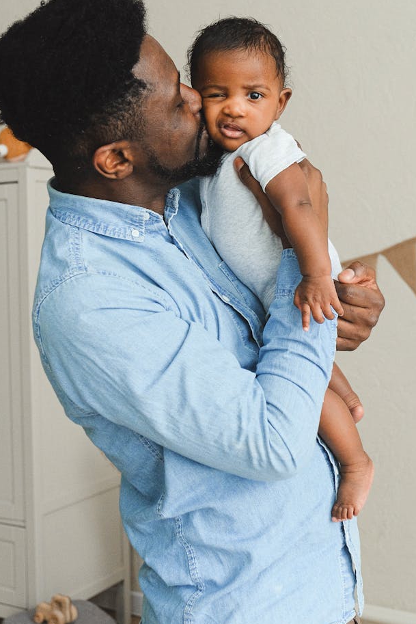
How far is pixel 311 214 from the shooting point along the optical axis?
93cm

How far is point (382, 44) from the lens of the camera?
7.28ft

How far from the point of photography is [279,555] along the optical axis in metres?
0.89

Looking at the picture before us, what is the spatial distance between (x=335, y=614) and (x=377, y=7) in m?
1.82

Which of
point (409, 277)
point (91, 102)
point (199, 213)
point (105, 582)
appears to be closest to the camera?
point (91, 102)

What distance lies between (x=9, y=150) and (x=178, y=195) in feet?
5.44

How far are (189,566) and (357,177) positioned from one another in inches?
63.6

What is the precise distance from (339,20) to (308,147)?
0.38 meters

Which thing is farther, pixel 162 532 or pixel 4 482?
pixel 4 482

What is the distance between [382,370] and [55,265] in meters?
1.62

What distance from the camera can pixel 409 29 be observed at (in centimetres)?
218

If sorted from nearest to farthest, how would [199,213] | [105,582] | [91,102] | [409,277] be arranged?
1. [91,102]
2. [199,213]
3. [409,277]
4. [105,582]

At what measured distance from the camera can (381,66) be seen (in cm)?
223

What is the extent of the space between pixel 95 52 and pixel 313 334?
378 mm

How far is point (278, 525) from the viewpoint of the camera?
2.91 feet

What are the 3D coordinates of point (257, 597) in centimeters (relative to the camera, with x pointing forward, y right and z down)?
(88, 6, 32)

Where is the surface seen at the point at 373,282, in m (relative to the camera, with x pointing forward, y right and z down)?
(1.02, 0.22, -0.04)

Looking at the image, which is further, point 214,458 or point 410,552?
point 410,552

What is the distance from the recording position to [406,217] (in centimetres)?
223

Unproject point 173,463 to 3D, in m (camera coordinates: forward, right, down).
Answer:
(0.86, -0.04, 0.17)

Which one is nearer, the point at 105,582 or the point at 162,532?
the point at 162,532

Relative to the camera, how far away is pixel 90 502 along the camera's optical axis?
103 inches

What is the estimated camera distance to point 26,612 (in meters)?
2.35
